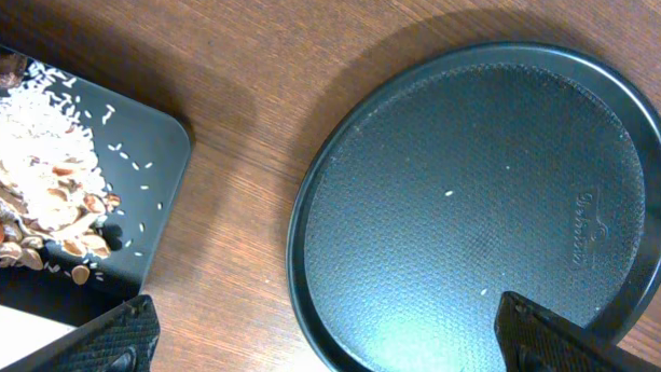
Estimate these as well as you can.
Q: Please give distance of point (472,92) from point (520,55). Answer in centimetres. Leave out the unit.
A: 4.5
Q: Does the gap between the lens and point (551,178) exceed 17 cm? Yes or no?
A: Yes
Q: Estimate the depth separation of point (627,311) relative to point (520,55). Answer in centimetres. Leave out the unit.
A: 7.6
